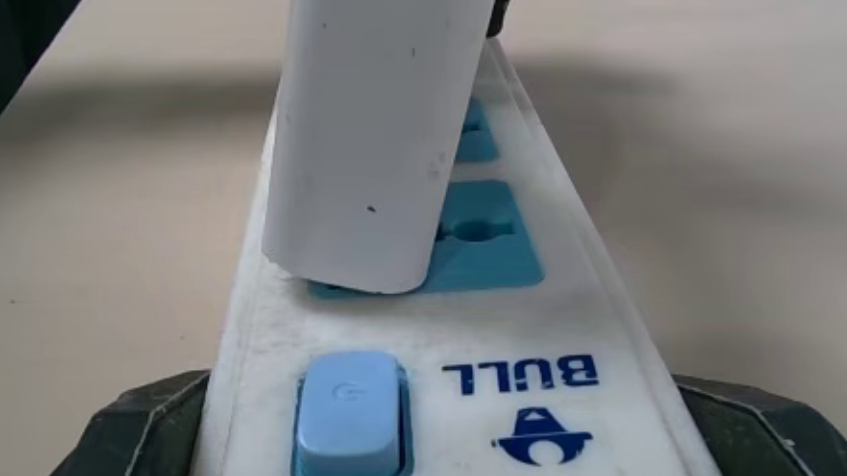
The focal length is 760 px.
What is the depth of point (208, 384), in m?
0.089
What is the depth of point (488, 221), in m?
0.109
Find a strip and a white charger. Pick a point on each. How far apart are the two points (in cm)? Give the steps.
Strip: at (442, 442), depth ≈ 7.6 cm
White charger: at (375, 95), depth ≈ 8.1 cm
Offset across the image ≈ 3.7 cm
Depth offset = 8.1 − 7.6 = 0.5 cm
Straight-line distance = √(offset across the image² + depth offset²) = √(3.7² + 0.5²) = 3.7 cm
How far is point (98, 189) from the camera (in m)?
0.220
